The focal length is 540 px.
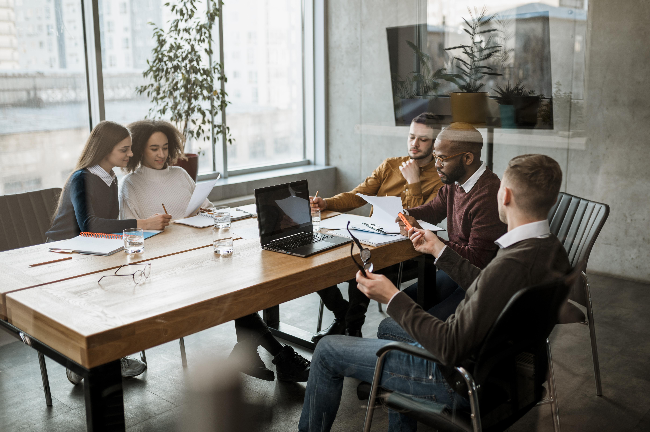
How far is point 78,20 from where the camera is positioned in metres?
3.76

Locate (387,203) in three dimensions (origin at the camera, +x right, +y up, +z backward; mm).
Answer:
(282, 55, -2428)

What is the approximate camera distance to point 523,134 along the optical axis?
7.76 feet

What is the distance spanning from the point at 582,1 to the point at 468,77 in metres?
0.56

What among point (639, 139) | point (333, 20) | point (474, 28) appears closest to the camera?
point (639, 139)

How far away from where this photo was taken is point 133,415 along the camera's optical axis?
2230 millimetres

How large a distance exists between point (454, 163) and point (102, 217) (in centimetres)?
175

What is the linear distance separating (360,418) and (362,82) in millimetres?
1971

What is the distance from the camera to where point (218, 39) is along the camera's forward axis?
13.6ft

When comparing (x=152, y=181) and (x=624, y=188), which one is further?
(x=152, y=181)

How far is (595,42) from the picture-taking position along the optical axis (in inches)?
84.0

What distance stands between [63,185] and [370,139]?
217cm

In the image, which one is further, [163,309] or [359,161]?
[359,161]

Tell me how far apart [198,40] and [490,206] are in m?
2.74

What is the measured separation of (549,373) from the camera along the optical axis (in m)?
1.74

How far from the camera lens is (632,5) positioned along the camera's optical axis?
6.82ft

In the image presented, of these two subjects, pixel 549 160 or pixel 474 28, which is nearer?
pixel 549 160

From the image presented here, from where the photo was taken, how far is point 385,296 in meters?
1.59

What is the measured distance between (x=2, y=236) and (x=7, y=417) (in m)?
0.91

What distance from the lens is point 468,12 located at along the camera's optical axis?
259cm

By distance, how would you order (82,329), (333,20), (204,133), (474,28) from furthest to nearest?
(204,133)
(333,20)
(474,28)
(82,329)

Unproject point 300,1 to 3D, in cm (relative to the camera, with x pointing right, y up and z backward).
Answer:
(-15, 135, -340)

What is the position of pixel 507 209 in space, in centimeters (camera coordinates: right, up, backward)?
(53, 2, -157)
